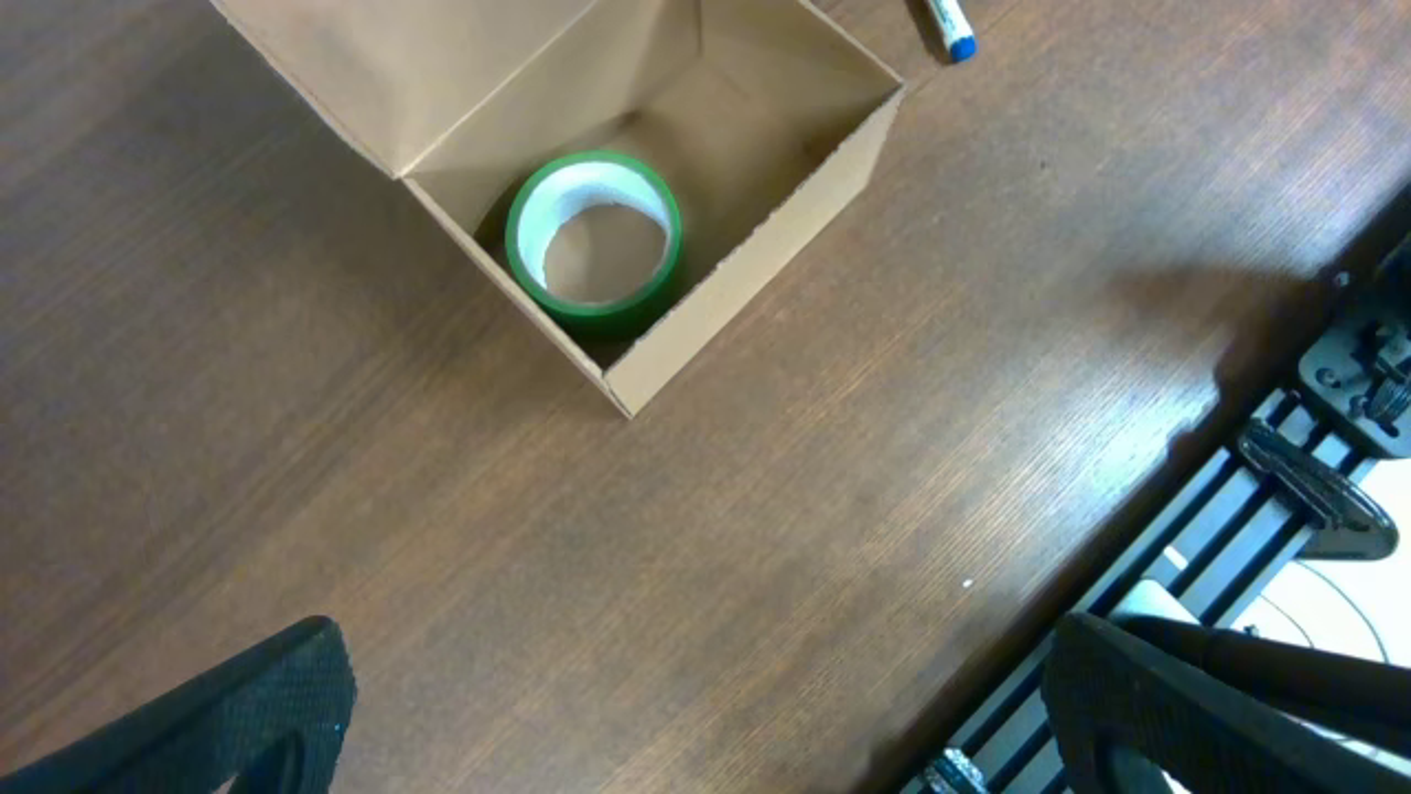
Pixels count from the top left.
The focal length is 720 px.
Which way should I slide the picture under the crop box to centre the box located at [468, 89], left or right?
right
To move the box located at [468, 89] closer to the middle of the picture, which way would it have to go, left or right?
right
